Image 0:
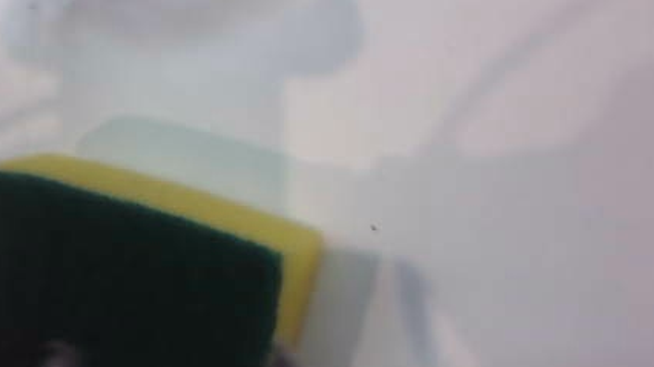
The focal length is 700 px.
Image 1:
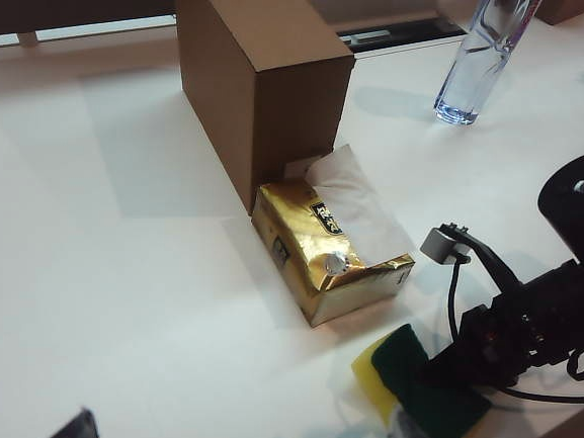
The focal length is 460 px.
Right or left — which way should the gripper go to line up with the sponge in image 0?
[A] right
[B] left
[B] left

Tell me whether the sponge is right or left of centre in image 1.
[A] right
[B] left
[A] right

